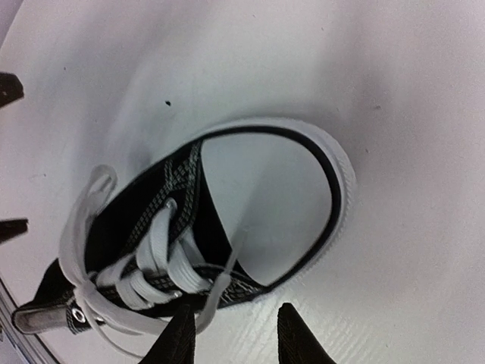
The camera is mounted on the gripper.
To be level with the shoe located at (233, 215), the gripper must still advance 2.6 cm.
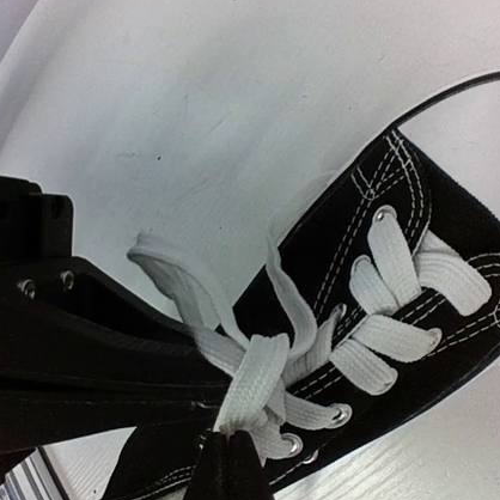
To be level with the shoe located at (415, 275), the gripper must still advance 2.6 cm.
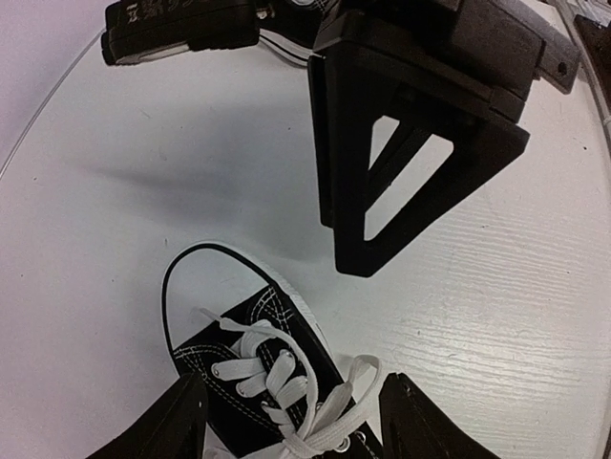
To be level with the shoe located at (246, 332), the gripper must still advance 5.3 cm.
